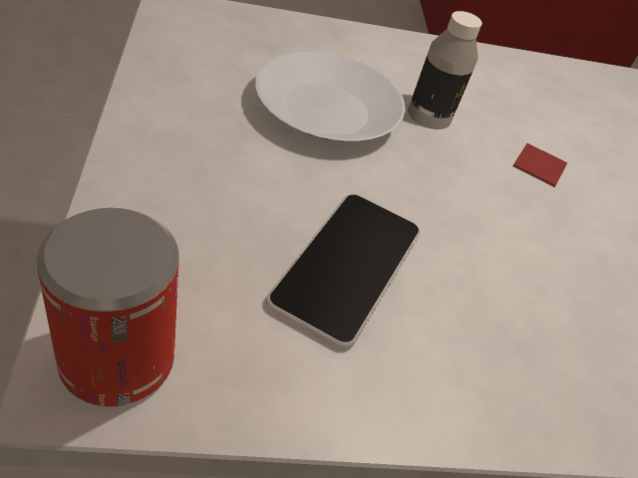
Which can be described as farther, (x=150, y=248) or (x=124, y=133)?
(x=124, y=133)

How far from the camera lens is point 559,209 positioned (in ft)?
2.049

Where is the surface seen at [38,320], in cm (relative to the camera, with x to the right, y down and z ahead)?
(-19.1, 5.5, 43.3)

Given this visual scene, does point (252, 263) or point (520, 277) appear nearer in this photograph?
point (252, 263)

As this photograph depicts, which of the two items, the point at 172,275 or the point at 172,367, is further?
the point at 172,367

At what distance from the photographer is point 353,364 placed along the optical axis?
457 millimetres

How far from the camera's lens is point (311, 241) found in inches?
20.48

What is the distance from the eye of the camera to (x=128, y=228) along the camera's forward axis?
0.359 meters

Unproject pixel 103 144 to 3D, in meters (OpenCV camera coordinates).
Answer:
(-0.191, -0.083, 0.563)

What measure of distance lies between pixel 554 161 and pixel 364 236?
0.264 meters

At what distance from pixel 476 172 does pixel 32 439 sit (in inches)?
18.05

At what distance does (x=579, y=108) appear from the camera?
2.512 feet

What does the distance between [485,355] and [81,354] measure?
292 mm

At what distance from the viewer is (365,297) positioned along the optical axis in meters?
0.491

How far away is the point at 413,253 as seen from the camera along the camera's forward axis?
21.45 inches

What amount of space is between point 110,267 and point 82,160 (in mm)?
1265

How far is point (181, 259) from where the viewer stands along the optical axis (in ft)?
1.615
